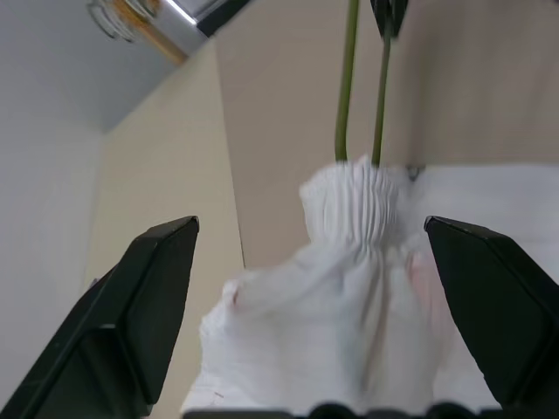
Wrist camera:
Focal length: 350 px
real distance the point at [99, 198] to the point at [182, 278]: 74.6 cm
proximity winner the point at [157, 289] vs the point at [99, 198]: the point at [157, 289]
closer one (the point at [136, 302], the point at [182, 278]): the point at [136, 302]
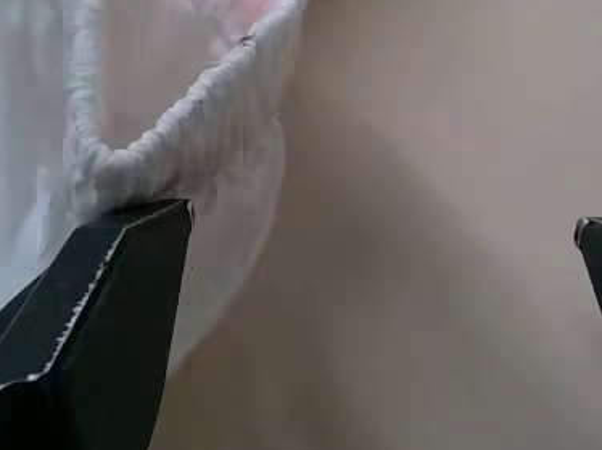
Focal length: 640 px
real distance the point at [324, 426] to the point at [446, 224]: 6.3 cm
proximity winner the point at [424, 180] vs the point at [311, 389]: the point at [311, 389]
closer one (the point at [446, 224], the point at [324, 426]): the point at [324, 426]
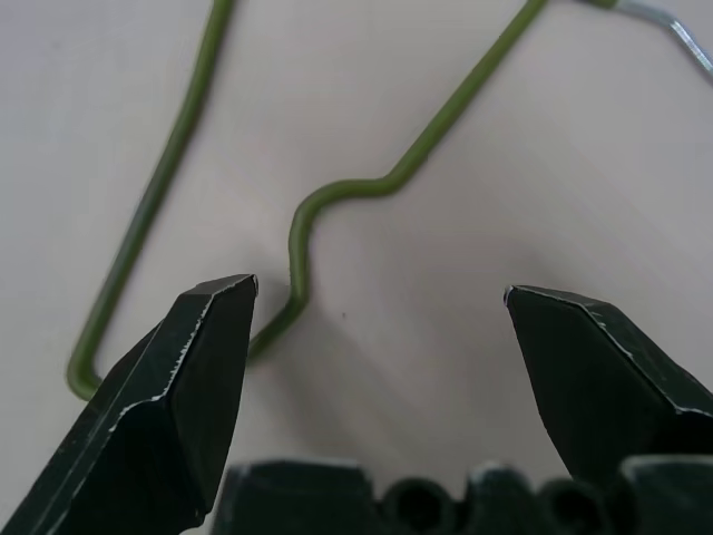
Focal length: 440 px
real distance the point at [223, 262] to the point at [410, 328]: 5.0 cm
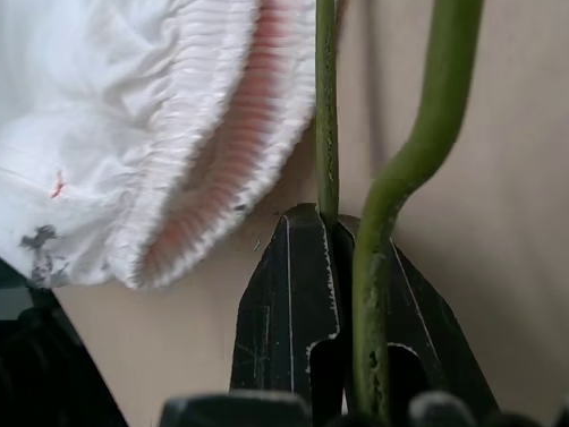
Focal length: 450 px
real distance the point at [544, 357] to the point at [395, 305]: 3.3 cm
